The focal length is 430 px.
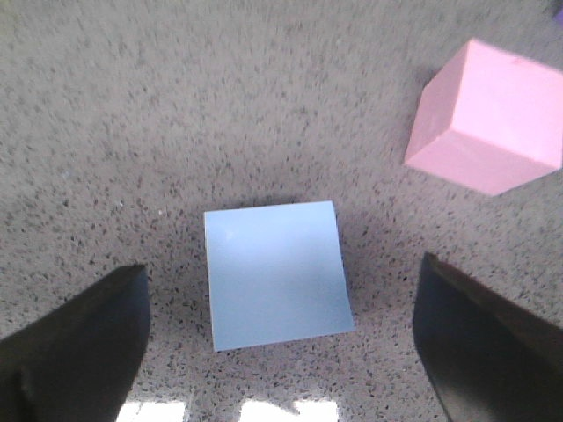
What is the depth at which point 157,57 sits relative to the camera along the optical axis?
279mm

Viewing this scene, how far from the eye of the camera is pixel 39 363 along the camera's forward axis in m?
0.06

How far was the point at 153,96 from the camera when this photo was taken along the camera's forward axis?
271mm

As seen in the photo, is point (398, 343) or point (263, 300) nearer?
point (263, 300)

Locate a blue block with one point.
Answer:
[276, 272]

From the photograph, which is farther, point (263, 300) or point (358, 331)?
point (358, 331)

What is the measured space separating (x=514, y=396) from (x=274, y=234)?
5.24 inches

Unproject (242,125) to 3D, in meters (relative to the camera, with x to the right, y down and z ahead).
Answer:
(-0.025, -0.042, 0.274)

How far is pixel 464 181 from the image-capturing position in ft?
0.91

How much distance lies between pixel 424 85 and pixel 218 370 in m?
0.23

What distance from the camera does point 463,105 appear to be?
22.9 cm

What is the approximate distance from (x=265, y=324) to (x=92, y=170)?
0.14 meters

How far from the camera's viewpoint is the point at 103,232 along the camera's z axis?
9.63 inches

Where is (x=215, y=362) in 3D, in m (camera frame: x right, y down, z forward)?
(-0.036, 0.092, 0.234)

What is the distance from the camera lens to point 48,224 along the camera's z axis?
242 millimetres

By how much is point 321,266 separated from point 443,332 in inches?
4.13

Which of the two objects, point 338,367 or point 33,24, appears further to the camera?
point 33,24

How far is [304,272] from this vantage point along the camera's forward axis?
0.637ft
